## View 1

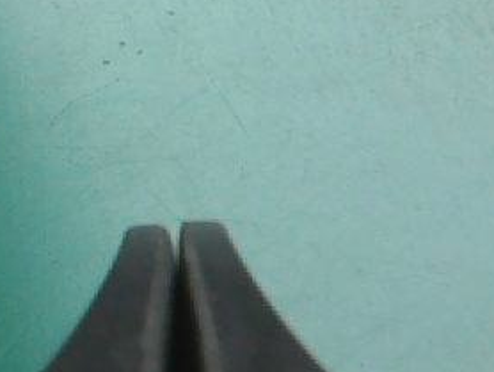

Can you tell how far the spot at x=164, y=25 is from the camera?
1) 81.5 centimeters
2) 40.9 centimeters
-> 2
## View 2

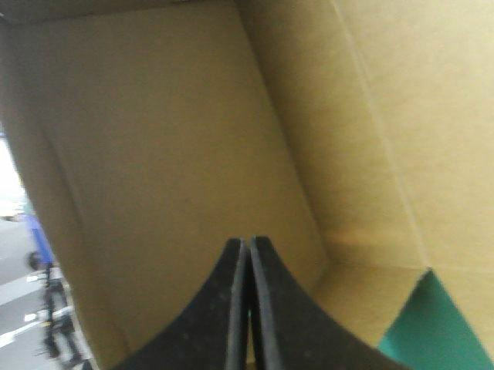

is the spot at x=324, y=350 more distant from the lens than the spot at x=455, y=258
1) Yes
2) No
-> 2
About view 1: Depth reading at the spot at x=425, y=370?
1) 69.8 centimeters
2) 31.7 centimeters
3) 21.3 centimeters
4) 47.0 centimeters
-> 2
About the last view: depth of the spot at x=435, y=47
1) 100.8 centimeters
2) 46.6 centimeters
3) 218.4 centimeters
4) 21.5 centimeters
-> 4
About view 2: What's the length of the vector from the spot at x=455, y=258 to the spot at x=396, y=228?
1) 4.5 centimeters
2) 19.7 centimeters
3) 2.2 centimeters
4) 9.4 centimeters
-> 1
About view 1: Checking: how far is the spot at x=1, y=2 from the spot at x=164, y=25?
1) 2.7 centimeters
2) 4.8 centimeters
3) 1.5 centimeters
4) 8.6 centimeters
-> 4
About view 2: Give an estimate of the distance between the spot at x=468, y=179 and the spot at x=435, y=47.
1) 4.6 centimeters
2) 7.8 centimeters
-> 2
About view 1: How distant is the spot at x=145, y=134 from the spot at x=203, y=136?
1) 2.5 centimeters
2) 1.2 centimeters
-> 1
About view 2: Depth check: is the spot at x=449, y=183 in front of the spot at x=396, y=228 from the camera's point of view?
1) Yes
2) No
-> 1
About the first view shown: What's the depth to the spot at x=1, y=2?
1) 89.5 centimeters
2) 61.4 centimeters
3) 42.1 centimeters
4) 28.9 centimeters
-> 3
